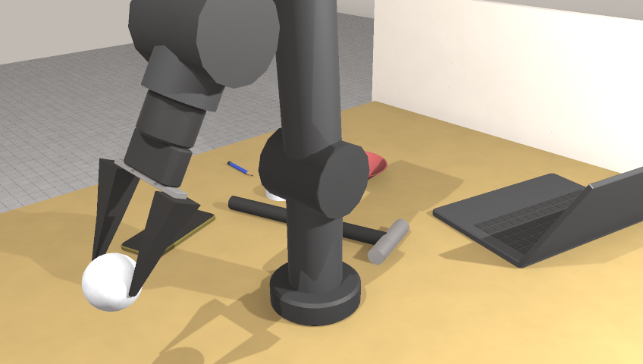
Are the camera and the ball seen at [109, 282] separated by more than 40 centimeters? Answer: Yes
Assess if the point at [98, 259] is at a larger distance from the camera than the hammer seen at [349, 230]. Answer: No
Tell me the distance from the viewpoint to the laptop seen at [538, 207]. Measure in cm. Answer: Approximately 110.6 centimeters
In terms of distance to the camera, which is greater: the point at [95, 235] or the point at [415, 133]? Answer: The point at [415, 133]
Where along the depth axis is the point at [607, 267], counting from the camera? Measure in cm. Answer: Approximately 95.2 centimeters
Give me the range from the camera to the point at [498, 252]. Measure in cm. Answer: Approximately 98.0 centimeters
